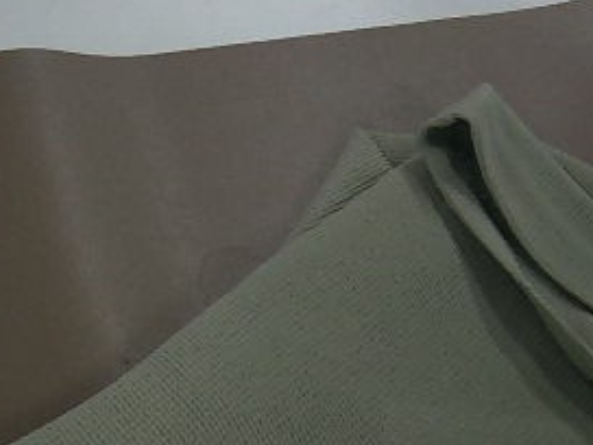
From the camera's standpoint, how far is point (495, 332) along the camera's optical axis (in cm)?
36.7

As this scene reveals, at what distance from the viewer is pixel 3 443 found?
1.004ft

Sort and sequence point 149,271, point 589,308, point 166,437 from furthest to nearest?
point 589,308 > point 149,271 > point 166,437

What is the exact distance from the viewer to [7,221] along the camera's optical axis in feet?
1.153

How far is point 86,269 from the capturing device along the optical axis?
1.140 feet

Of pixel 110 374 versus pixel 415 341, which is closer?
pixel 110 374

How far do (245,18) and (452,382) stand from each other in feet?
0.986

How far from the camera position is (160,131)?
38.9 centimetres

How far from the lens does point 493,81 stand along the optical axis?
0.442 m

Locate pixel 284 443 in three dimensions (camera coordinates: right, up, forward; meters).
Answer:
(-0.004, -0.072, 0.325)

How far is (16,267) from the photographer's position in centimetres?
34.2

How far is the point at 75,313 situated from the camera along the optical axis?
33.7cm

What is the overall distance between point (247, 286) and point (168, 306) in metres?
0.028

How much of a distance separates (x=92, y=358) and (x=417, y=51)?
0.202 metres

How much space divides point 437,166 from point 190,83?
0.335 ft

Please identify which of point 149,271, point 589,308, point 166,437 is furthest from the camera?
point 589,308

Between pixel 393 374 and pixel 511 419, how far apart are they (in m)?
0.042

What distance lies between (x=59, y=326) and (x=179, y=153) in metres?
0.087

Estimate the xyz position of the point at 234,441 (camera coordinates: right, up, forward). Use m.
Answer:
(-0.020, -0.070, 0.322)

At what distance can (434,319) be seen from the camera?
1.192 ft

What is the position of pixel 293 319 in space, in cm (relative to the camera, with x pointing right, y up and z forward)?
(-0.1, -3.4, 35.0)

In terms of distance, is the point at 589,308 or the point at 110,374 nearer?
the point at 110,374
